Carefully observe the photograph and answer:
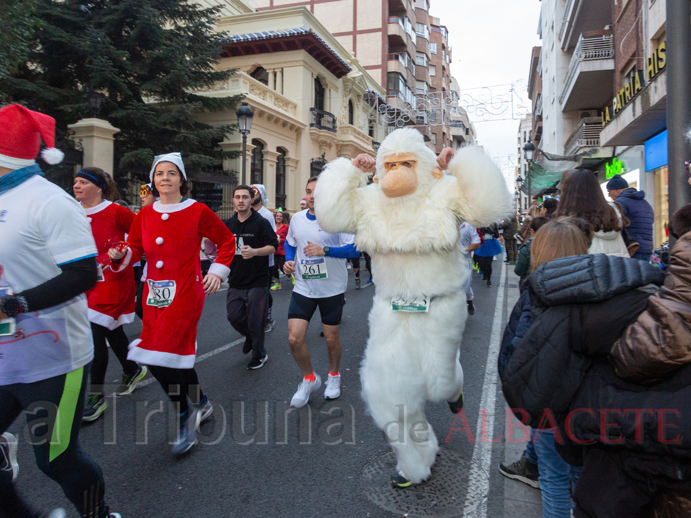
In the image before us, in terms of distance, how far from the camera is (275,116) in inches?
812

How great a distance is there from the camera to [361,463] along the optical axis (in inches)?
119

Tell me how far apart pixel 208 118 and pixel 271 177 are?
360 centimetres

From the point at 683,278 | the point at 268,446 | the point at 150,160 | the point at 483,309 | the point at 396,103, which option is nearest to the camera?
the point at 683,278

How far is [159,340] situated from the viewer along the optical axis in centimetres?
295

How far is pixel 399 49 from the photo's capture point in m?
39.8

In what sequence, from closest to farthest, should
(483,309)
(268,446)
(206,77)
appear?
1. (268,446)
2. (483,309)
3. (206,77)

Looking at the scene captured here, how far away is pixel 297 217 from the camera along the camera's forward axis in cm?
441

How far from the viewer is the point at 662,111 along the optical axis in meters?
10.4

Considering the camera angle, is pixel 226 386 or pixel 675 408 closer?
pixel 675 408

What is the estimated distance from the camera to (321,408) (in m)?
3.89

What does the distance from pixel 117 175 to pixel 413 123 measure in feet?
98.9

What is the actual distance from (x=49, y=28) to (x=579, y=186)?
1530 centimetres

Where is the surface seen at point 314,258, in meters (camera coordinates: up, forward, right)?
(0.01, 4.07, -0.27)

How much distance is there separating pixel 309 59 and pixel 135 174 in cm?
1210

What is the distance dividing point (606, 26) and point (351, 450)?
24215 millimetres

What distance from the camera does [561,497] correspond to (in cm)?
211

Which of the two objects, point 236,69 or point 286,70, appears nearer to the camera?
point 236,69

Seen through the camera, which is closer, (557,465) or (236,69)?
(557,465)

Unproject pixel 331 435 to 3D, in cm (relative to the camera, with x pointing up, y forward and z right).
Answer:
(-131, 344, -10)

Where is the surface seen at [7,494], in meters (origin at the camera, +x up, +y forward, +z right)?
(-0.96, 1.89, -1.38)

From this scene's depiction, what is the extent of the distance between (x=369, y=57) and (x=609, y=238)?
36.6 meters

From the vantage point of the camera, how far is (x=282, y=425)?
3.57m
